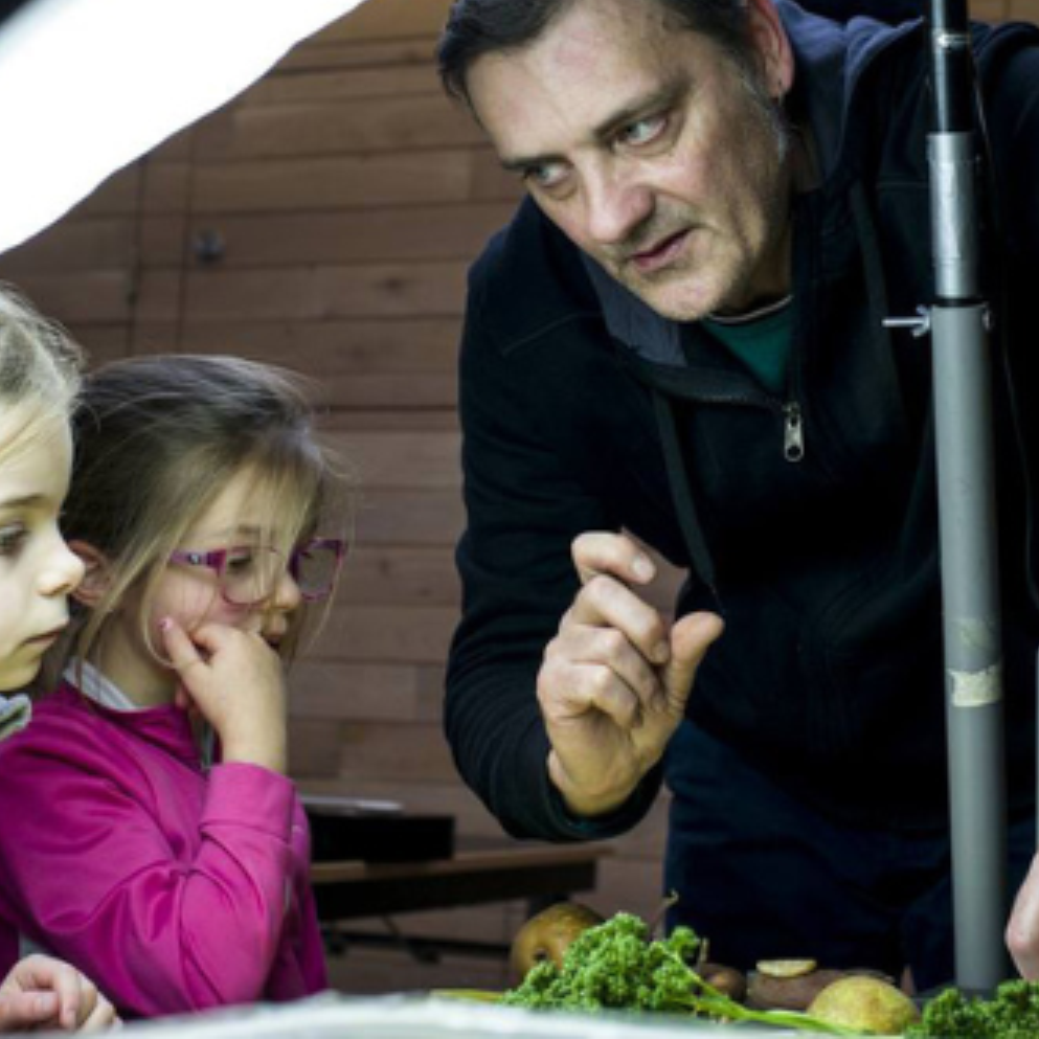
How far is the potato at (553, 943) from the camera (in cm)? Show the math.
Edge pixels: (590, 907), (516, 982)
Physical size ≈ 6.8 cm
Size in pixels = √((590 - 516)² + (982 - 907)²) = 105 px
Focal length ≈ 2200 px
Distance = focal length × physical size / size in pixels = 2200 × 6.8 / 105 = 142.5 cm
